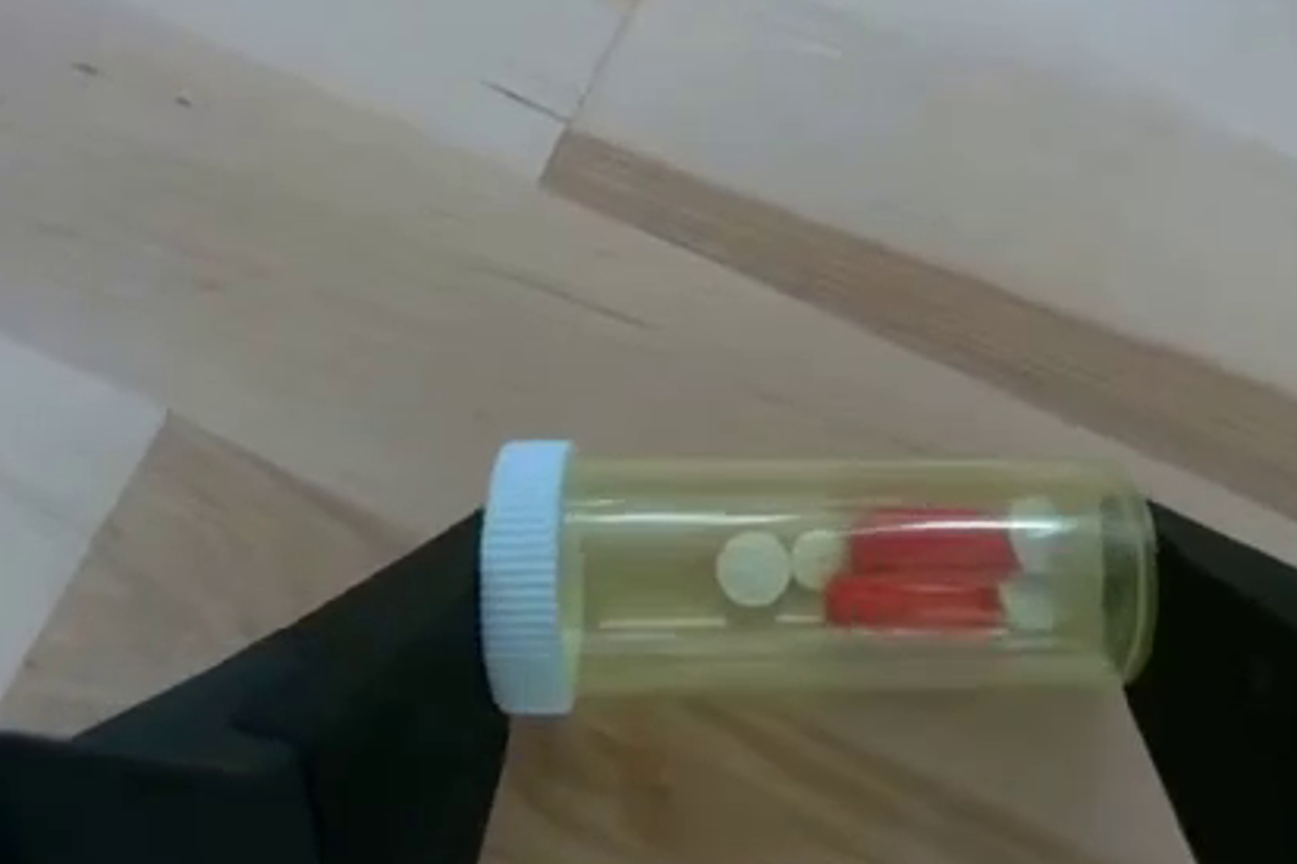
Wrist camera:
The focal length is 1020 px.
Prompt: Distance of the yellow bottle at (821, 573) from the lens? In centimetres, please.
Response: 9 centimetres

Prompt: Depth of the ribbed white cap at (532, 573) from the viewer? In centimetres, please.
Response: 9 centimetres

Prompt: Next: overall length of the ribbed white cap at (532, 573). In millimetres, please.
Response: 25 millimetres

